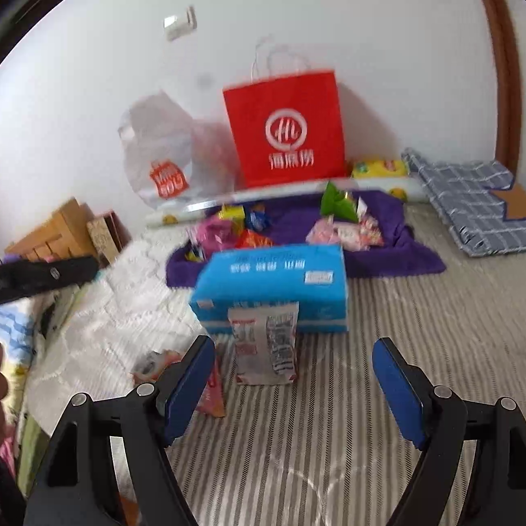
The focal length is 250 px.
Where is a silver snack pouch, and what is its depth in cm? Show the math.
Position in the image: (266, 343)
Opposite edges: (233, 344), (295, 344)
Size in pixels = 295 − 233 = 62 px
Physical size ≈ 5.6 cm
Distance = focal length × physical size ÷ size in pixels = 250 × 5.6 ÷ 62 = 22.6 cm
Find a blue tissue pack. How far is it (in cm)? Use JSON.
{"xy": [276, 278], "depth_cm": 24.2}
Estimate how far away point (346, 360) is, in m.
0.226
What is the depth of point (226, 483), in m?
0.146
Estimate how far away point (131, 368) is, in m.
0.246
